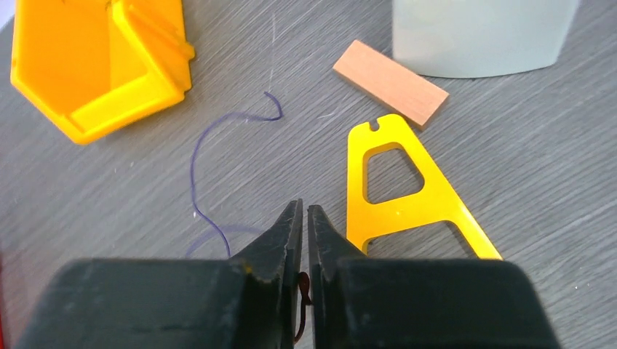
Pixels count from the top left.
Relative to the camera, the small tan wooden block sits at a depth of 0.203 metres.
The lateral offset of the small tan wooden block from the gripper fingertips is 0.047 metres right.
